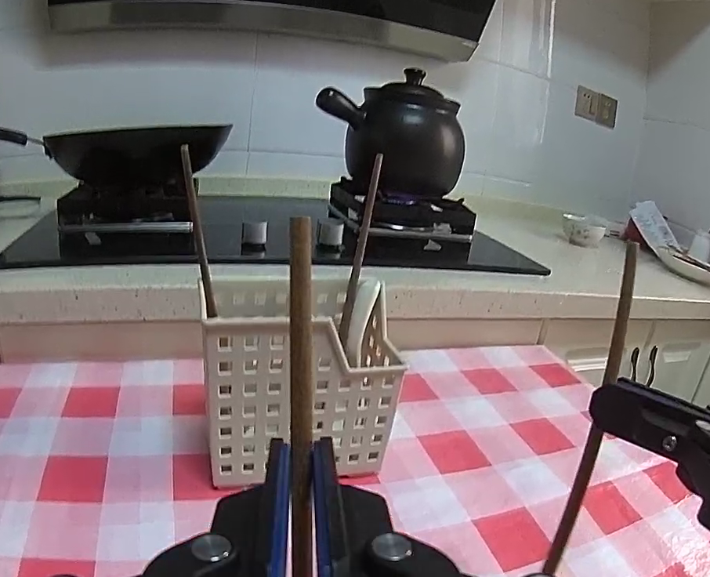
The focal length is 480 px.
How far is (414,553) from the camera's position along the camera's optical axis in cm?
7.3

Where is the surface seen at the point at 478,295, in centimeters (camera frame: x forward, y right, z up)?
(59.8, 15.6, -0.7)

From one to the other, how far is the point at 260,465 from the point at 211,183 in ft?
2.61

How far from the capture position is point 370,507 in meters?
0.09

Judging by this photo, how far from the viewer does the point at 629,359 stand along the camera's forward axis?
797 mm

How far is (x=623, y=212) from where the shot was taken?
1.42 metres

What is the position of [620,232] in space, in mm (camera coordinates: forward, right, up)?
(1300, 802, 183)

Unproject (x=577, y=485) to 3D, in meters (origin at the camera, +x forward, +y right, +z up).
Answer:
(0.178, 0.097, -0.080)

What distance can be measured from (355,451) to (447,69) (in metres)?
1.02

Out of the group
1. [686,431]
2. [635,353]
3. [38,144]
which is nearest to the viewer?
[686,431]

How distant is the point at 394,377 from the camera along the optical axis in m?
0.35

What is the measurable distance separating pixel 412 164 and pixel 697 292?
2.188 ft

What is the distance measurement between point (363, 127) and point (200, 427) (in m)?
0.55

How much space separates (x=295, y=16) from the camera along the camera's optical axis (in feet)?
2.84

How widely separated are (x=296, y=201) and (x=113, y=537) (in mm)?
778

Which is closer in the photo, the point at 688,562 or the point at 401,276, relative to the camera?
the point at 688,562

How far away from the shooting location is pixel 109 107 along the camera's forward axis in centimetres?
89.2

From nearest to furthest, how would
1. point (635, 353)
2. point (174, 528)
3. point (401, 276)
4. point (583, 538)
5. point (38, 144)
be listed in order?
point (174, 528) → point (583, 538) → point (401, 276) → point (635, 353) → point (38, 144)

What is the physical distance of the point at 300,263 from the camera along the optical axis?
0.12m

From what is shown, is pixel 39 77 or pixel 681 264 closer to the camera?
pixel 39 77

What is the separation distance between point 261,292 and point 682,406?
1.005 ft

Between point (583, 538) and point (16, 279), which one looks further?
point (16, 279)

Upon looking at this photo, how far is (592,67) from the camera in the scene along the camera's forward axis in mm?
1209
